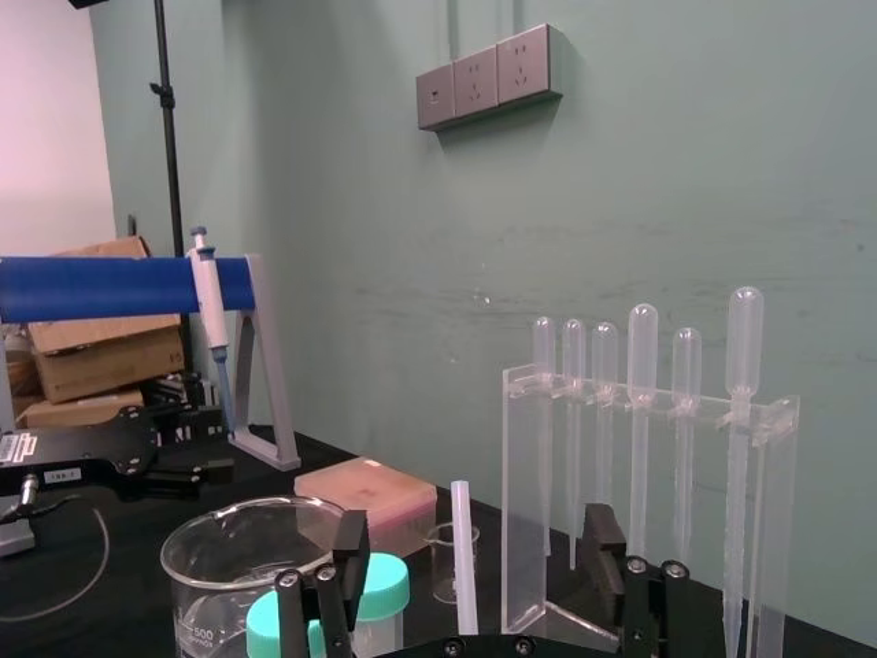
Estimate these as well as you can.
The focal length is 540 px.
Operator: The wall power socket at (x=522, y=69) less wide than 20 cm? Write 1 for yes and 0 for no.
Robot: 1
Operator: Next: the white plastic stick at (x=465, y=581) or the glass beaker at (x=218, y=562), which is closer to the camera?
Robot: The white plastic stick
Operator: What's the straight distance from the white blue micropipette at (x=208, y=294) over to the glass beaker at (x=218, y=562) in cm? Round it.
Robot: 40 cm
